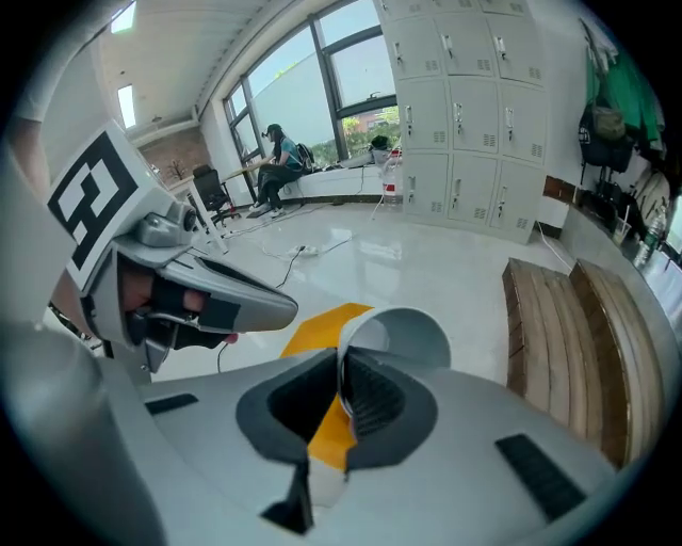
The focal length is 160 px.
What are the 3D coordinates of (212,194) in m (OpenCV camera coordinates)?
(-2.254, -1.333, 2.229)

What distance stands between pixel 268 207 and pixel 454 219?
214.8 cm

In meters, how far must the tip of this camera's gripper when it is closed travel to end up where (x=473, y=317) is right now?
0.624

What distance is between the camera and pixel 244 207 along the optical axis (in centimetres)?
331.7

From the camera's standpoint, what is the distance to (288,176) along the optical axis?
1.885 m

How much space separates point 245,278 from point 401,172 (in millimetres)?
1413

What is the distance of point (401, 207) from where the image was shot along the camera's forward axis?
4.475ft

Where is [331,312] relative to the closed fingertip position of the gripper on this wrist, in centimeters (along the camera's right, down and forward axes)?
(-0.9, 2.1, 16.8)

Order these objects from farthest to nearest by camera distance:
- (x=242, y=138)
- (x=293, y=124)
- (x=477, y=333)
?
(x=242, y=138) → (x=293, y=124) → (x=477, y=333)

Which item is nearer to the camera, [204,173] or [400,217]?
[400,217]

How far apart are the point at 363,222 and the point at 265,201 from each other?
4.665 ft

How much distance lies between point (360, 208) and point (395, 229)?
0.639 metres

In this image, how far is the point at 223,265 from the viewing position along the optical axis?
12.7cm

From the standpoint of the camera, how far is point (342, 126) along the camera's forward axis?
1.546m

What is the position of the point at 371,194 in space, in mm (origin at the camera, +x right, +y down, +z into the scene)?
(328, -817, 1623)

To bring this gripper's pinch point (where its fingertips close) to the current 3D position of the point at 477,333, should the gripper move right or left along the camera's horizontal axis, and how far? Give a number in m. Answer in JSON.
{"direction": "right", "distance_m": 0.470}

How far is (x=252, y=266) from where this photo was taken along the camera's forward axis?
3.453 feet

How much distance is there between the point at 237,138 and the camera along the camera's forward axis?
2.482 m

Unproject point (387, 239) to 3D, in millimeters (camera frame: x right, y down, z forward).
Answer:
(298, -199, 999)

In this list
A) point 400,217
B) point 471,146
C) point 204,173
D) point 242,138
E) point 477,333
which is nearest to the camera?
point 477,333

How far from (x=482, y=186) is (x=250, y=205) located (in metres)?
3.817

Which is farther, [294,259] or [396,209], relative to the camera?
[396,209]

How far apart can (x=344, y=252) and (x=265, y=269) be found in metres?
0.516

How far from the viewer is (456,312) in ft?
1.669

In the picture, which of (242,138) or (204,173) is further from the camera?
(242,138)

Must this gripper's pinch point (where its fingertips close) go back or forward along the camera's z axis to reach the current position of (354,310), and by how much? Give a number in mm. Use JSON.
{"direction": "forward", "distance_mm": 167}

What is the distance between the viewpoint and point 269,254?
1.133 meters
